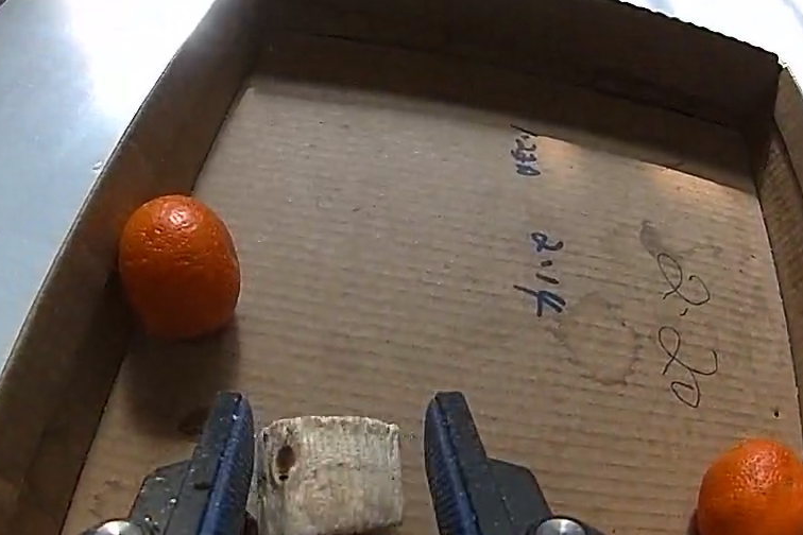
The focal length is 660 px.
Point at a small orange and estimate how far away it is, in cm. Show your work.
Location: (181, 274)
Opposite edges: (178, 195), (178, 338)
Size in the image = 338 − 195 = 143 px
Actual size ≈ 3.3 cm
Distance = focal length × actual size ÷ size in the image = 660 × 3.3 ÷ 143 = 15.2 cm
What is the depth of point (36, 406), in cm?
12.2
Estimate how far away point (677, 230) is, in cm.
19.0
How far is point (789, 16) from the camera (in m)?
0.291
